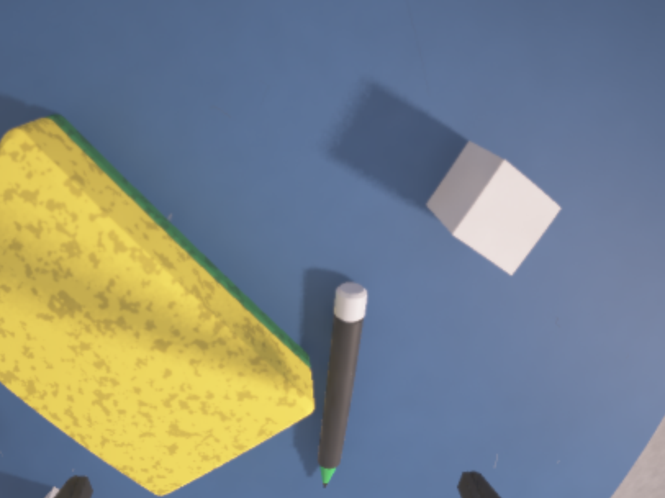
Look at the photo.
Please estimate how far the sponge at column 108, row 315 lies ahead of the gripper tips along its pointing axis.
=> Approx. 2.2 cm.
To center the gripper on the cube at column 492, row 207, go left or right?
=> From what I can see, right.
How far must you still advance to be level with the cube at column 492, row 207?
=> Close to 2.3 cm.
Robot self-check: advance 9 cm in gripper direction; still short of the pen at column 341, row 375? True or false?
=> False
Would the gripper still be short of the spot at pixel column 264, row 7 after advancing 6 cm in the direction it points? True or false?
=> False
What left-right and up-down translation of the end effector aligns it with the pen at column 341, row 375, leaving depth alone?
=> Roughly 2.0 cm to the right and 0.6 cm up.
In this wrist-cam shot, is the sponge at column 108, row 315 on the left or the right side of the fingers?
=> Left, judging by the image.
